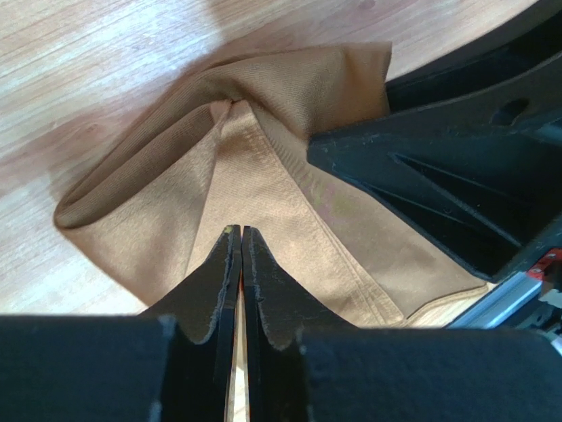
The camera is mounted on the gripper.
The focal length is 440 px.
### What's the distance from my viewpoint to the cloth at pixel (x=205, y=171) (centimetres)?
The camera is 18.3 cm from the cloth.

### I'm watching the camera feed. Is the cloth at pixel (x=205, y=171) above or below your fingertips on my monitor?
In the shot, the cloth at pixel (x=205, y=171) is above the fingertips.

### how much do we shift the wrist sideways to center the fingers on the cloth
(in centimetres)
Probably 1.5 cm left.

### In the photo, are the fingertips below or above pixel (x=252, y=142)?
The fingertips appear below pixel (x=252, y=142) in the photo.

